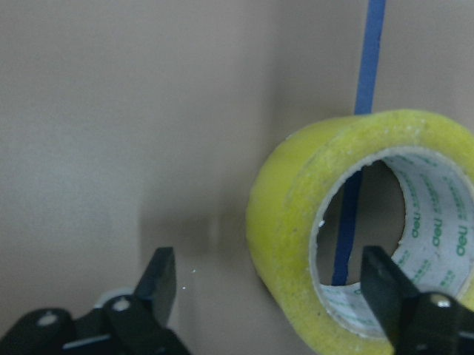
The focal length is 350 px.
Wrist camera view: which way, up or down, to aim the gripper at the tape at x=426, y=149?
up
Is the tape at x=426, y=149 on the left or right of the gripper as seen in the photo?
right
